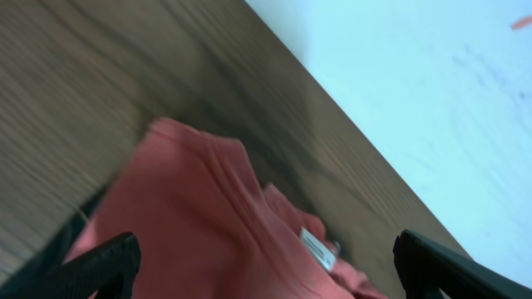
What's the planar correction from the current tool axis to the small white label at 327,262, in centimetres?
Move the gripper 4.2 centimetres to the right and 7.9 centimetres down.
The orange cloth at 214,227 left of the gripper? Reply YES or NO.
YES
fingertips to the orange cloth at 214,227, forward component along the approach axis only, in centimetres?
8.2 centimetres in the pointing direction.
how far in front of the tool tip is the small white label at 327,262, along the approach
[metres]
0.062 metres along the approach axis.
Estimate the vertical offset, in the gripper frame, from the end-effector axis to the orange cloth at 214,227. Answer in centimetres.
The up/down offset of the orange cloth at 214,227 from the tool axis, in the end effector's frame, is 6.6 centimetres down.
